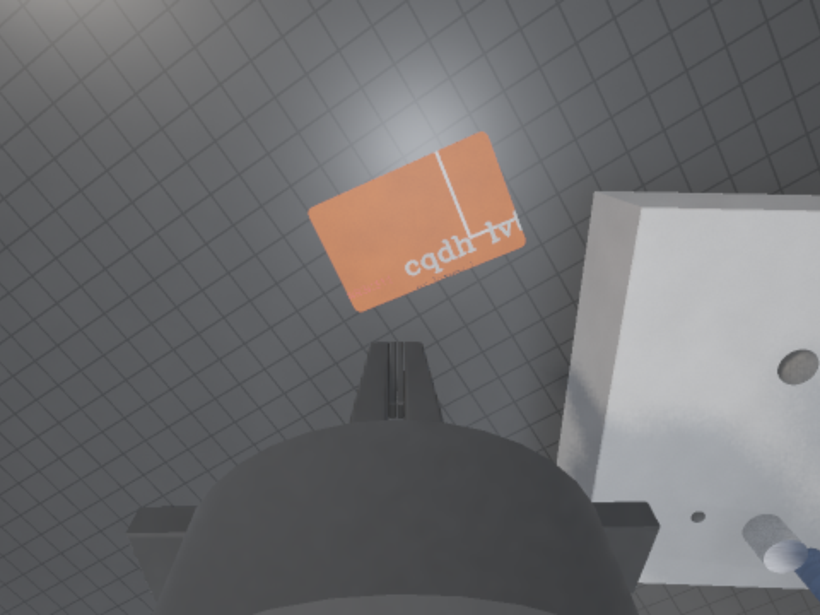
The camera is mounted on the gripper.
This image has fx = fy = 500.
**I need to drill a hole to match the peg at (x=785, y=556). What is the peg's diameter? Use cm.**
1.7

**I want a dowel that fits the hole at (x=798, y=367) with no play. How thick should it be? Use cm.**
1.5

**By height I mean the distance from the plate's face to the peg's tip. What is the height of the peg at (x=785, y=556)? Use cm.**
1.4

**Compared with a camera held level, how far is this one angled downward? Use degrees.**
70

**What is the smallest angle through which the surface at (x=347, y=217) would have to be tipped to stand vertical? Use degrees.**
90

